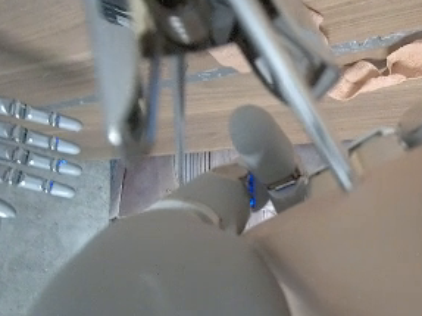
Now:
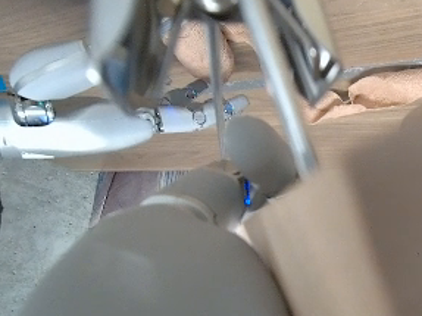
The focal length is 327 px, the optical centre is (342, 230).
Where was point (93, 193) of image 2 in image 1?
[107, 182]
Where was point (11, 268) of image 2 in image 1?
[42, 266]
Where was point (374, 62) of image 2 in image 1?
[417, 26]
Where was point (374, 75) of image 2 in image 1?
[417, 41]
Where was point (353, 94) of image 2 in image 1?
[391, 62]
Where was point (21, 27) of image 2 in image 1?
[21, 23]
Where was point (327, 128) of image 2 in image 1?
[362, 100]
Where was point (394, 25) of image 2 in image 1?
out of view
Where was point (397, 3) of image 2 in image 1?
out of view
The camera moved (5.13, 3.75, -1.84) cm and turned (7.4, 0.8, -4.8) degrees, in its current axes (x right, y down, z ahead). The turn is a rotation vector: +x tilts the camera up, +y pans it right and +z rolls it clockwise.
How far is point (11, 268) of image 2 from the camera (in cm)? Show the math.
In image 1: (42, 266)
Lens distortion: small
Corrected for the turn = (42, 266) rotated by (-7.4, -0.8, 4.8) degrees = (24, 284)
Disparity in y = 284 - 268 = 16 px
Pixels from centre = 284 - 230 = 54 px
Depth = (focal length · move down - pixels from centre · move ahead) / disparity = (327 · 3.75 - 54 · (-1.84)) / 16 = (1226.25 - (-99.36)) / 16 = 1325.61 / 16 = 82.9 cm
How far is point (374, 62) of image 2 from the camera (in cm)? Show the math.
In image 1: (417, 26)
Lens distortion: small, but non-square pixels can throw off triangulation
Depth ≈ 38.5 cm
